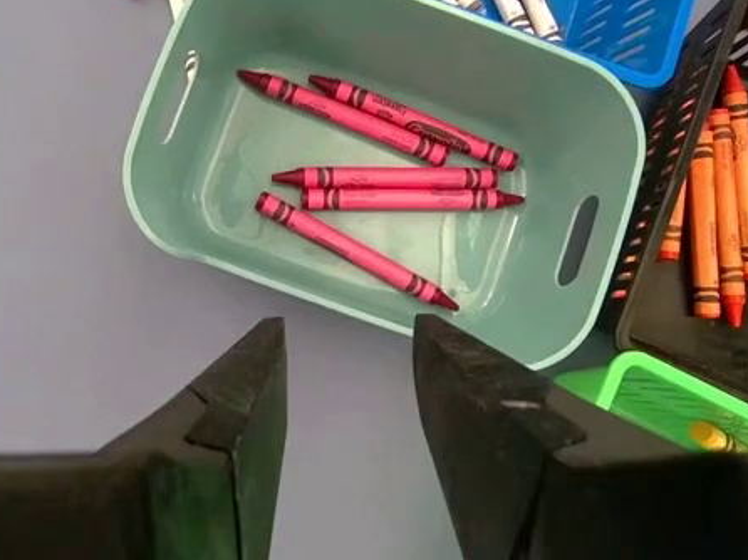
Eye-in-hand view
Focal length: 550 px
To make the orange crayon at pixel x=737, y=99's bounding box enclose the pink crayon at pixel x=359, y=255 as well, do you extend it on the left or right side? left
If the robot exchanged the positions of the orange crayon at pixel x=737, y=99 and the pink crayon at pixel x=359, y=255, would the pink crayon at pixel x=359, y=255 appear on the left or right of the orange crayon at pixel x=737, y=99? right
In pixel coordinates where y counts downward from the top row, which of the pink crayon at pixel x=359, y=255 or the orange crayon at pixel x=737, y=99 has the smaller y value? the orange crayon
Sweeping a ruler's edge top-to-bottom across the picture, which object does it meet first, the pink crayon at pixel x=359, y=255 or the orange crayon at pixel x=737, y=99? the orange crayon
